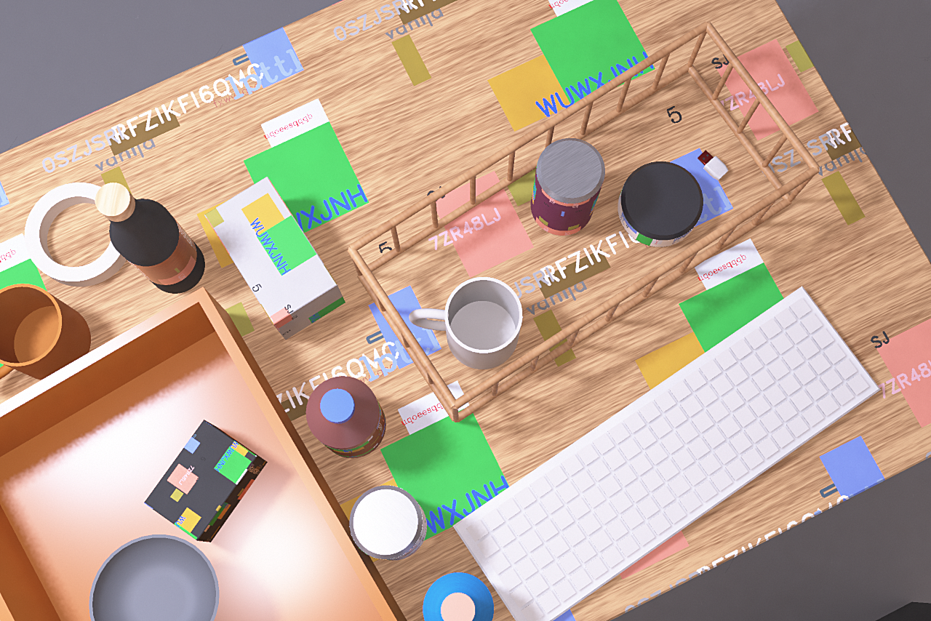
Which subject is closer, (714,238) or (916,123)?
(714,238)

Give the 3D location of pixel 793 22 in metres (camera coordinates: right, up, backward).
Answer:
(0.551, 0.485, -2.028)

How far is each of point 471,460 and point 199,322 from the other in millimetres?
304

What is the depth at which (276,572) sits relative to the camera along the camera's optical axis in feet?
3.907

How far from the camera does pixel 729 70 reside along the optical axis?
120.9 centimetres

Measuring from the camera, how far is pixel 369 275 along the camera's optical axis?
3.751 ft

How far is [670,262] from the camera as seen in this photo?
114.5 centimetres

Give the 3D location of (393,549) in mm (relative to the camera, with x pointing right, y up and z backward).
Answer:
(-65, -214, -1078)

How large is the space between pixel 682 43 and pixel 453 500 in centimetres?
50.9

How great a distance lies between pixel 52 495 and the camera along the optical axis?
1207mm

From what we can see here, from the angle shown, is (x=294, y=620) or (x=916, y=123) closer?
(x=294, y=620)

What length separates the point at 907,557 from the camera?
1.842 m

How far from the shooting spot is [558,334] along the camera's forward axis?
1.131 metres

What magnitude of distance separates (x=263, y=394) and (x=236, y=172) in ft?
0.944

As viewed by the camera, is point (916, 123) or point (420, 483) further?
point (916, 123)

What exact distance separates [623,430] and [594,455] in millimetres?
39

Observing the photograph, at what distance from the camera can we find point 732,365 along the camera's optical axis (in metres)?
1.222
